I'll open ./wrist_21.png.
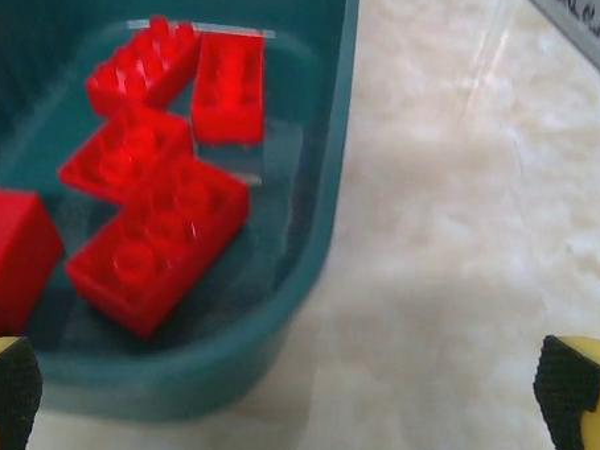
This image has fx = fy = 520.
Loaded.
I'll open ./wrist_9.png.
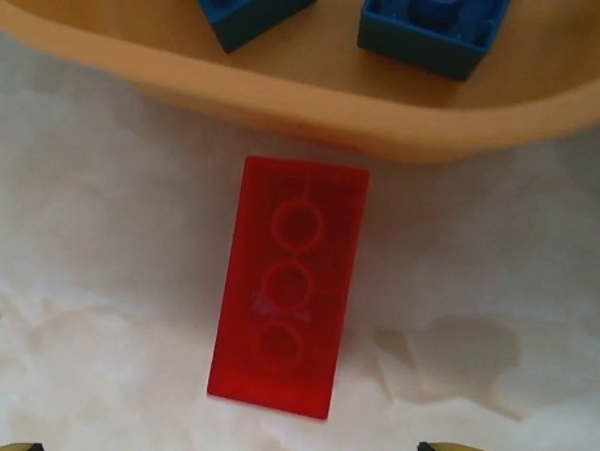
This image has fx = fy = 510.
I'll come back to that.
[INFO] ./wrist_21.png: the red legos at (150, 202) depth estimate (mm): 195
